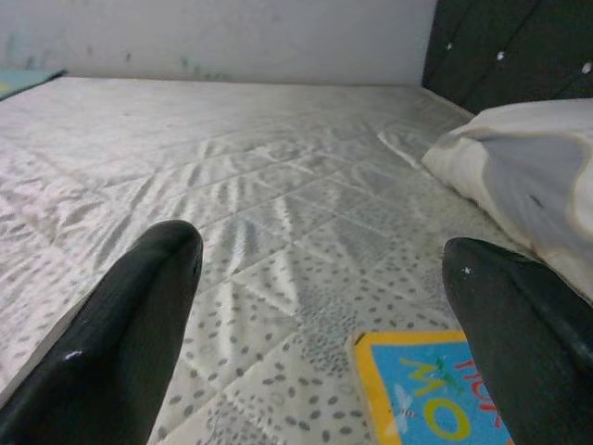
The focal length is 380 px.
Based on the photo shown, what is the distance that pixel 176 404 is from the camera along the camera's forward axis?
0.897ft

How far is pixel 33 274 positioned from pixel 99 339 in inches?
16.20

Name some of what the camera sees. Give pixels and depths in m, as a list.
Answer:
- pillow (519, 158): 0.479 m
- book (427, 394): 0.288 m

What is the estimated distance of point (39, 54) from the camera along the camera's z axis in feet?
4.04

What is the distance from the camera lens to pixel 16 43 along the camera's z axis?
121.1cm

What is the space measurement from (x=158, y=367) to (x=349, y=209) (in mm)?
483

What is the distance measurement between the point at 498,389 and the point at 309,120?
899mm

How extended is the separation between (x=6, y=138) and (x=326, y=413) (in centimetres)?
80.2

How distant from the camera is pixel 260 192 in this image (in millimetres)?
578

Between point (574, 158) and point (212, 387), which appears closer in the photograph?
point (212, 387)

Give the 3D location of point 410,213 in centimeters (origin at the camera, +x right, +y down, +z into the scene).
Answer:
(16.2, -1.1, 54.9)

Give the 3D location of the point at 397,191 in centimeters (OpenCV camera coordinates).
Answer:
(15.8, -4.8, 61.2)

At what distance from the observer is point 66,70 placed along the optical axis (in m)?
1.25

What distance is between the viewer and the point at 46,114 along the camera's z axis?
0.87 meters

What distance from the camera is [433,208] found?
0.57 m

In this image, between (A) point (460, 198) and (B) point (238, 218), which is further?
(A) point (460, 198)

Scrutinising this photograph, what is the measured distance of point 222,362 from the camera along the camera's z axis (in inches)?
12.05

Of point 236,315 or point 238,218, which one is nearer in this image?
point 236,315
